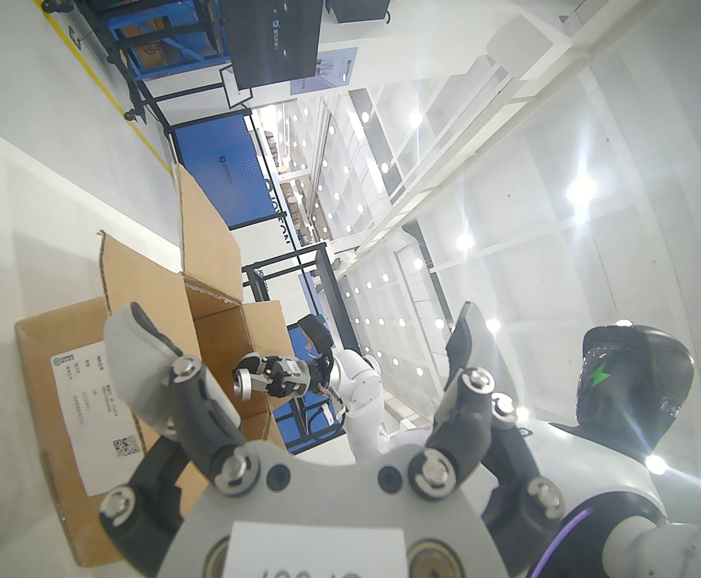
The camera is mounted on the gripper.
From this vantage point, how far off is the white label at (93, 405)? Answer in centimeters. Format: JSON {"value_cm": 20.2}
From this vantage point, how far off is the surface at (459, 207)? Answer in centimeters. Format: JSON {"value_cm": 537.4}
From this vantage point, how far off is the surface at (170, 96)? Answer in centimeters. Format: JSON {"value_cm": 270.1}
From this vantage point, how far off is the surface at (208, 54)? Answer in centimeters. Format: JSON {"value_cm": 245.1}
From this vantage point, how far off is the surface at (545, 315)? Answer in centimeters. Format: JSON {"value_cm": 446.4}
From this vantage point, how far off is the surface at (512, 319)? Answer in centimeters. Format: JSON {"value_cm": 501.4}
